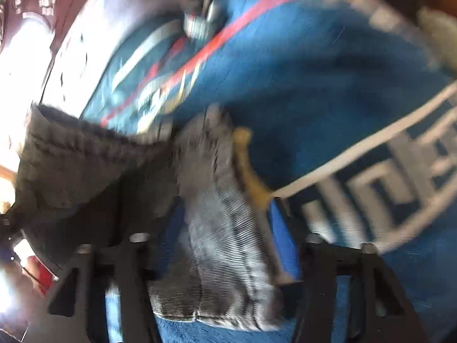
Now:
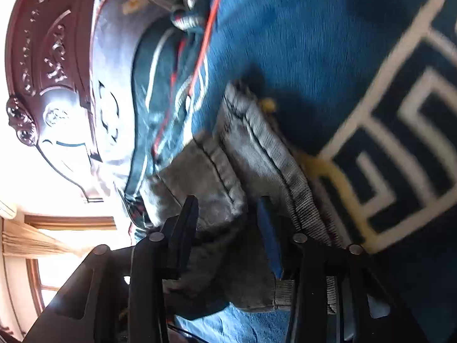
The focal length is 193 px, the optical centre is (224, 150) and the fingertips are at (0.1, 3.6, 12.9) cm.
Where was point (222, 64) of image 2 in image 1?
[213, 83]
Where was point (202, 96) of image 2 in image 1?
[176, 100]
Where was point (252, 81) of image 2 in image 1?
[235, 110]
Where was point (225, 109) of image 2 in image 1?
[199, 125]
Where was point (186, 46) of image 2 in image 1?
[184, 48]
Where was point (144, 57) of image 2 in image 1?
[139, 36]
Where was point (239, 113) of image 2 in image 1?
[212, 135]
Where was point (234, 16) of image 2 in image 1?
[245, 52]
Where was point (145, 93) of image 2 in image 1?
[119, 69]
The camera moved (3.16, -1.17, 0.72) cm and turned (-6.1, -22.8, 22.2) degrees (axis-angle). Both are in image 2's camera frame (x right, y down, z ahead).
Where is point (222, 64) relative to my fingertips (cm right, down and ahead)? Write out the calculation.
In image 1: (213, 83)
Lens distortion: small
With the camera's turn undone = (213, 83) rotated by (6.1, 22.8, -22.2) degrees = (260, 51)
Parallax in x = 260 - 222 = 38 px
Pixels from centre = 260 - 224 = 36 px
Depth = (focal length · move right - pixels from centre · move ahead) / parallax = (193 · 3.16 - 36 · 0.72) / 38 = (609.88 - 25.92) / 38 = 583.96 / 38 = 15.4 cm
Right of the camera ≈ -0.1 cm
Down from the camera ≈ -7.4 cm
From the fingertips = (right, down, depth) - fingertips = (-0.1, -7.4, 15.4) - (0.1, 3.6, 12.9) = (-0.2, -11.0, 2.5) cm
Would closing now pinch that exact spot? no
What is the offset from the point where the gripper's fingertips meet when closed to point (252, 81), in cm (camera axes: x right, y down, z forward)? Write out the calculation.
In image 1: (235, 110)
Lens distortion: small
With the camera's turn undone = (235, 110) rotated by (6.1, 22.8, -22.2) degrees = (295, 66)
Parallax in x = 295 - 252 = 43 px
Pixels from centre = 295 - 224 = 71 px
Depth = (focal length · move right - pixels from centre · move ahead) / parallax = (193 · 3.16 - 71 · 0.72) / 43 = (609.88 - 51.12) / 43 = 558.76 / 43 = 13.0 cm
Right of the camera ≈ 2.0 cm
Down from the camera ≈ -4.9 cm
From the fingertips = (right, down, depth) - fingertips = (2.0, -4.9, 13.0) - (0.1, 3.6, 12.9) = (1.9, -8.5, 0.1) cm
Would closing now pinch that exact spot? no
